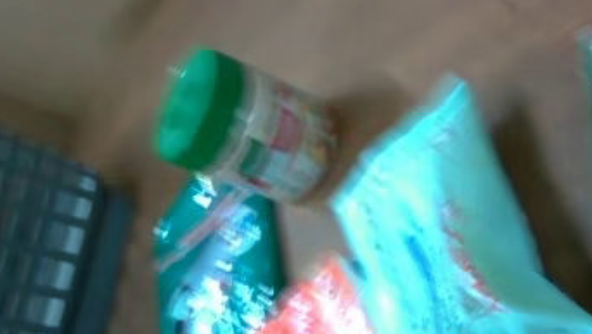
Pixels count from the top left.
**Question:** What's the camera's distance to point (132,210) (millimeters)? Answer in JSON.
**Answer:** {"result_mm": 584}

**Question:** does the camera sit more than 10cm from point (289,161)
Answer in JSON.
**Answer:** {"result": true}

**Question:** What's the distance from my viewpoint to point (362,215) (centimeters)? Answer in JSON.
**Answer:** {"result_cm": 23.3}

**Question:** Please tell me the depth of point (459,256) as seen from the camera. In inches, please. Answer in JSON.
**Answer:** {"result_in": 7.2}

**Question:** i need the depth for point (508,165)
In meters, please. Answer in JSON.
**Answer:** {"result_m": 0.222}

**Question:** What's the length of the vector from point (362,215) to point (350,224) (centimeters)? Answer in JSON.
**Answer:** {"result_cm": 0.8}

